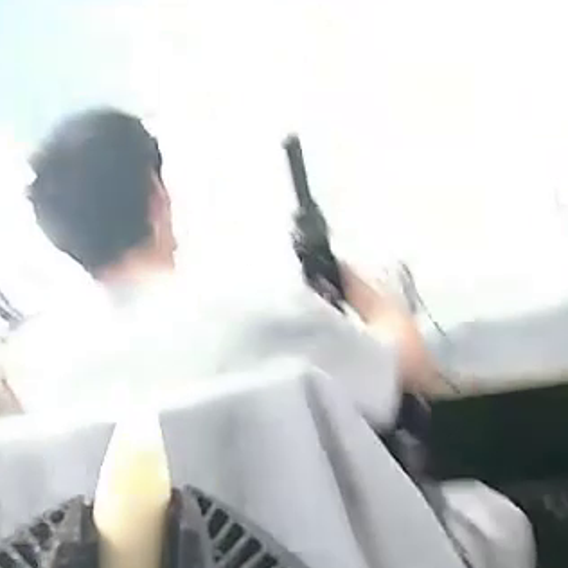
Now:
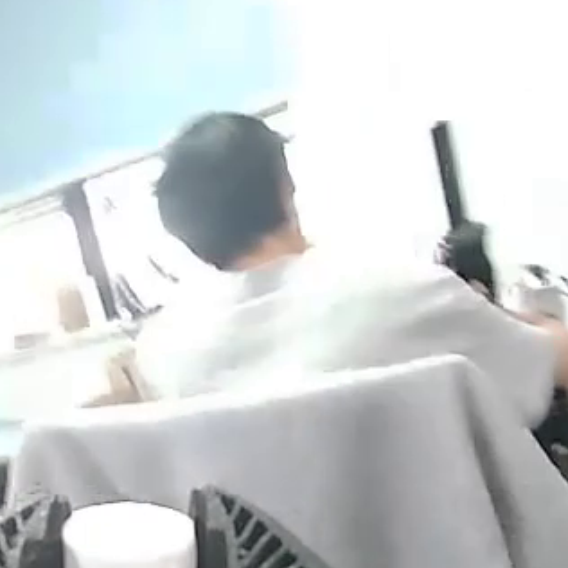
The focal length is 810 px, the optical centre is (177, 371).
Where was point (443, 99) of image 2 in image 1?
[296, 110]
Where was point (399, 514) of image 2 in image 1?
[263, 510]
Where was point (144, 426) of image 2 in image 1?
[24, 441]
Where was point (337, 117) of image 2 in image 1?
[199, 125]
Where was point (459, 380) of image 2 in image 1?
[310, 386]
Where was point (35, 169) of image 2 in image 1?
out of view
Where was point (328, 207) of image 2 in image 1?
[194, 211]
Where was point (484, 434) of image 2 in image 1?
[333, 433]
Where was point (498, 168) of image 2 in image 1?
[348, 174]
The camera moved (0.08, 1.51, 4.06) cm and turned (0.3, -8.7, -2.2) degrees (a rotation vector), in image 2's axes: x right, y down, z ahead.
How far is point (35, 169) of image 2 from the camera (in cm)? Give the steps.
Same point in image 1: out of view, so can't triangulate
Estimated depth ≈ 254.3 cm
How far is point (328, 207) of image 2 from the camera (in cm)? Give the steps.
Same point in image 1: (194, 211)
Lens distortion: small
Corrected for the turn = (194, 211) rotated by (-0.3, 8.7, 2.2) degrees = (324, 216)
Parallax in y = 216 - 207 = 9 px, too small to triangulate
Estimated depth ≈ 200.1 cm
